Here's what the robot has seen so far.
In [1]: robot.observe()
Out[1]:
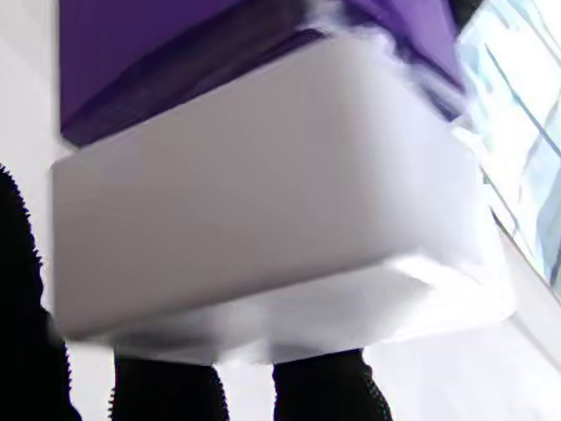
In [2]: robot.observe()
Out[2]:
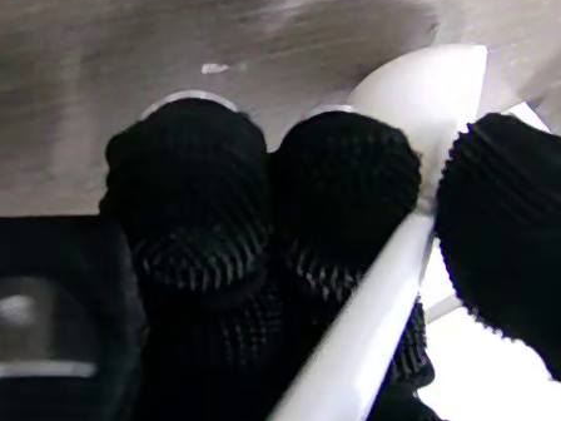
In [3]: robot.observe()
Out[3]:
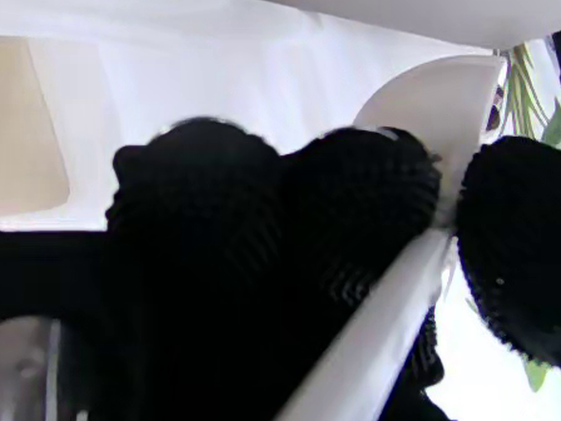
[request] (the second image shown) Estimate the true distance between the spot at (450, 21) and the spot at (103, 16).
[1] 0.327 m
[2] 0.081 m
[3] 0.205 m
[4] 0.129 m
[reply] [2] 0.081 m
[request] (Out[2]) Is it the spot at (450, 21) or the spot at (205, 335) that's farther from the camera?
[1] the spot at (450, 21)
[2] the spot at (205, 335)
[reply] [1] the spot at (450, 21)
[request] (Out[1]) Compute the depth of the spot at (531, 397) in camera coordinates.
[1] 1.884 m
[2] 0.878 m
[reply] [2] 0.878 m
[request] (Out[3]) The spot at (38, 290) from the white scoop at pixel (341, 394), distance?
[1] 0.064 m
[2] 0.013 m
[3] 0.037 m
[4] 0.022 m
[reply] [3] 0.037 m
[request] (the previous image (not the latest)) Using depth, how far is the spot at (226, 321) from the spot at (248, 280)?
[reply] 0.006 m.
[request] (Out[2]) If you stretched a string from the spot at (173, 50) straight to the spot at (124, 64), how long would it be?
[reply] 0.008 m.
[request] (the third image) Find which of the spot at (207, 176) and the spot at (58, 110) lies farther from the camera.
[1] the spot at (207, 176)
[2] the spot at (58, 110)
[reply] [2] the spot at (58, 110)
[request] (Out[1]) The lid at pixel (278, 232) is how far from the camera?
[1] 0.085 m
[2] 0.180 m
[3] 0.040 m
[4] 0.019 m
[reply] [1] 0.085 m
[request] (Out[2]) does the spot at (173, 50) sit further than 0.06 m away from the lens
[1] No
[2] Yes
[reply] [2] Yes
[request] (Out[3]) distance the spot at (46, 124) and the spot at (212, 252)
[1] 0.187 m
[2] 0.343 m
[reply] [2] 0.343 m
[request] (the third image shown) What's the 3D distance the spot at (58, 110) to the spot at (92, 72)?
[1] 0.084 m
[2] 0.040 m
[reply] [2] 0.040 m
